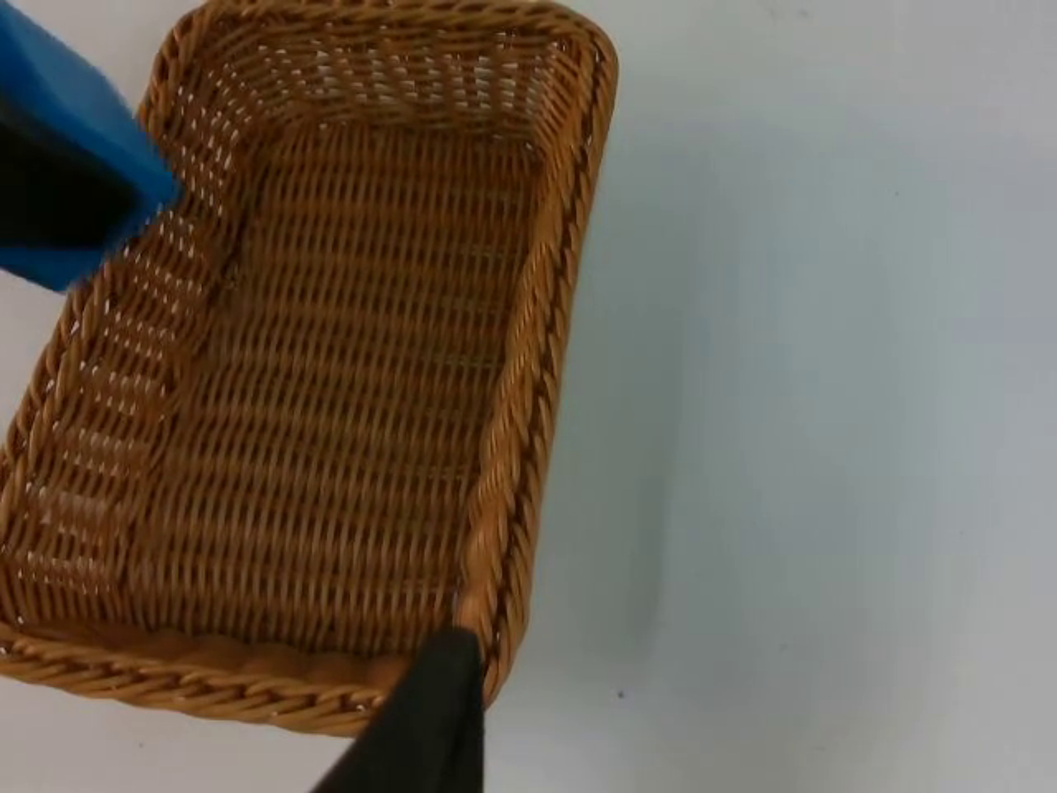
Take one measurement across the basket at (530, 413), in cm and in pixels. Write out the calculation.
Physical span ≈ 18.7 cm
Edges: (65, 307), (557, 390)
Span in pixels = √((557 - 65)² + (390 - 307)²) = 499 px
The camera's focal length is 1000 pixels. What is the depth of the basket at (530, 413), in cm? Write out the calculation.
Depth = focal length · physical span / span in pixels = 1000 · 18.7 / 499 = 37.5 cm
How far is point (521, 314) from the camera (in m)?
0.395
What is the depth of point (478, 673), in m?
0.105
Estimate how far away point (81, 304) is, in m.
0.380
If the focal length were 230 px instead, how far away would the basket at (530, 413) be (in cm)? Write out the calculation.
Depth = focal length · physical span / span in pixels = 230 · 18.7 / 499 = 8.6 cm
